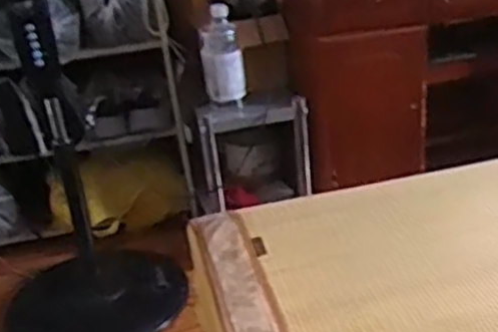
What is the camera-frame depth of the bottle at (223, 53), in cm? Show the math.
Opposite edges: (212, 4), (229, 102)
Real size across the line of sight ≈ 20.7 cm
Apparent size = sqrt((229 - 212)^2 + (102 - 4)^2) = 99 px
Focal length ≈ 710 px
Depth = focal length * real size / apparent size = 710 * 20.7 / 99 = 148.5 cm
